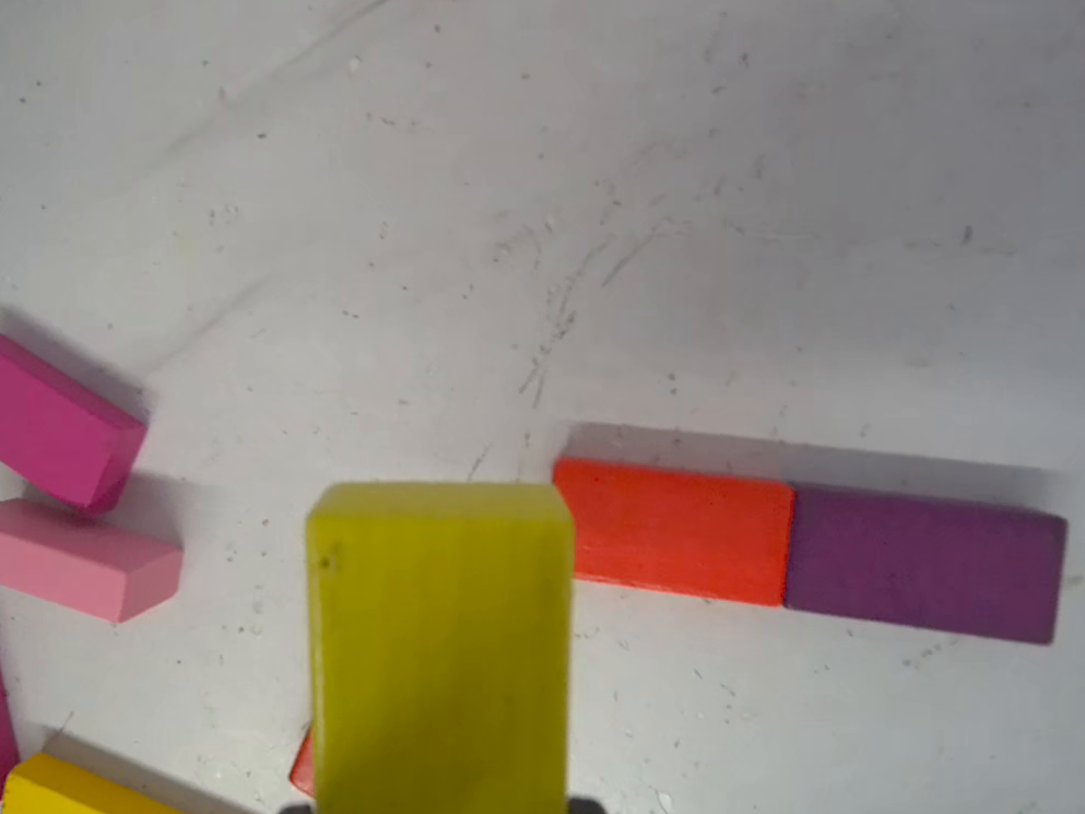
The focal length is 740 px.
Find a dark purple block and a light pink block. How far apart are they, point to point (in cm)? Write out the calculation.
Dark purple block: at (945, 565), depth ~ 17.7 cm
Light pink block: at (27, 546), depth ~ 20.8 cm
Gap in the image plane ~ 23.8 cm
Depth gap = 20.8 - 17.7 = 3.1 cm
Total distance = sqrt(gap in the image plane**2 + depth gap**2) = sqrt(23.8**2 + 3.1**2) = 24.0 cm
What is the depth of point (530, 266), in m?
0.207
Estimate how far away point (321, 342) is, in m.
0.219
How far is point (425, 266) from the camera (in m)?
0.212
